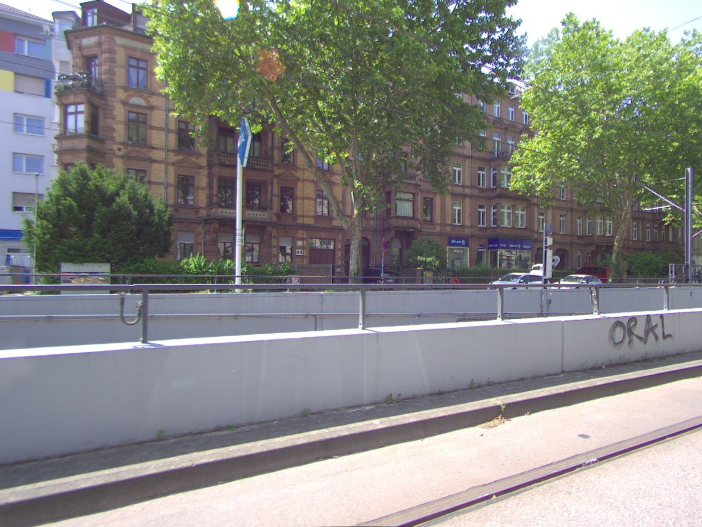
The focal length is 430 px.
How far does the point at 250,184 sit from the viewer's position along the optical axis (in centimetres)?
3179

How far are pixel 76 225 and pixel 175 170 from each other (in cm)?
868

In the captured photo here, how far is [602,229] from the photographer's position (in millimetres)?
50286

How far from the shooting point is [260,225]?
31872 millimetres

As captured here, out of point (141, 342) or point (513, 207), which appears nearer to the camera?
point (141, 342)

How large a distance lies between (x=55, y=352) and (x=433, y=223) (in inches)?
1328

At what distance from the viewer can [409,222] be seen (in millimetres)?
36893

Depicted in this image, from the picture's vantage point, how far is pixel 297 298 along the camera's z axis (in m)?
12.4

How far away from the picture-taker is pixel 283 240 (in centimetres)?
3325

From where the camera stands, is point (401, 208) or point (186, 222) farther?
point (401, 208)

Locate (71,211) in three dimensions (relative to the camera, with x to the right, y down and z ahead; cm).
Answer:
(-1347, -241, 2144)

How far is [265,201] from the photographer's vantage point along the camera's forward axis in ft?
104

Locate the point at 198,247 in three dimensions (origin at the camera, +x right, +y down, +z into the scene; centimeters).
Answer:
(-1049, -108, 3016)

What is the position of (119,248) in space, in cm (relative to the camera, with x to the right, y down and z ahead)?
(-1190, -72, 2278)

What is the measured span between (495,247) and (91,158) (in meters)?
33.6

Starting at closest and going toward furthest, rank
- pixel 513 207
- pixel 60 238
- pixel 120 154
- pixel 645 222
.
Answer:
pixel 60 238
pixel 120 154
pixel 513 207
pixel 645 222

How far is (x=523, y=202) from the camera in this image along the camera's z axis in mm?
43704

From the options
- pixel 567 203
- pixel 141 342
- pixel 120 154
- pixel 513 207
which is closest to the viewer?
pixel 141 342

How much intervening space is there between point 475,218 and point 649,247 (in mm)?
32126

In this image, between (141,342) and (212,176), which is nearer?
(141,342)

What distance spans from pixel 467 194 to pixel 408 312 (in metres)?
30.4

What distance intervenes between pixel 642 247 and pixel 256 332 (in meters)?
53.0

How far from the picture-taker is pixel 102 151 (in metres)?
27.5
